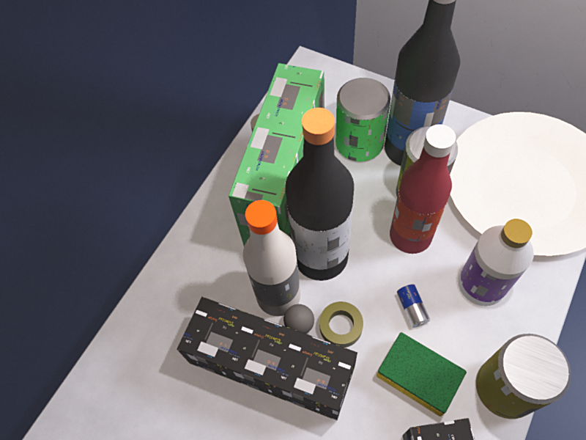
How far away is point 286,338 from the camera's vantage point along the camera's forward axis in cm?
65.1

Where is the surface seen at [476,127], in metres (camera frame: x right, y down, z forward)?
(0.275, -0.138, 0.835)

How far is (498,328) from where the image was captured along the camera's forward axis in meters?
0.716

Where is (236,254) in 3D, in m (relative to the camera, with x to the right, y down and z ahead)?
(-0.079, 0.048, 0.784)

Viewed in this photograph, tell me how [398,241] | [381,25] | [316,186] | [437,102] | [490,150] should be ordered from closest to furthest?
[316,186] < [437,102] < [398,241] < [490,150] < [381,25]

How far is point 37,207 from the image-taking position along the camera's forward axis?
156.0 cm

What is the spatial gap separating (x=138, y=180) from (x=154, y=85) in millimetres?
348

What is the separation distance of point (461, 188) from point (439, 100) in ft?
0.496

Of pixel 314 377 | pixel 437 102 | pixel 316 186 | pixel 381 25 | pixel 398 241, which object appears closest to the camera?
pixel 316 186

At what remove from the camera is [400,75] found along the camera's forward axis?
694mm

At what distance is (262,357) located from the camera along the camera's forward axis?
2.107 ft

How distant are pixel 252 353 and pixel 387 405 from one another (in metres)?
0.181

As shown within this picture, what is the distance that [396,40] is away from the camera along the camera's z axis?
120.7cm

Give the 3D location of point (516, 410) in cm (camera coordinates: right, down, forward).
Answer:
(24.7, 20.9, 61.3)

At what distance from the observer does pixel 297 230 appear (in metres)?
0.650

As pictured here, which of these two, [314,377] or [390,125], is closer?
[314,377]

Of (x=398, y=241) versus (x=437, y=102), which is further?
(x=398, y=241)

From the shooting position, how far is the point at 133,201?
1553mm

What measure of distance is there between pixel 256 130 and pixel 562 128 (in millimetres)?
467

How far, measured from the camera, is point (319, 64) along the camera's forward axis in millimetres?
940

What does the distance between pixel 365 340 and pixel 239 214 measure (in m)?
0.229

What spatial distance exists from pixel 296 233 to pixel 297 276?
56 mm
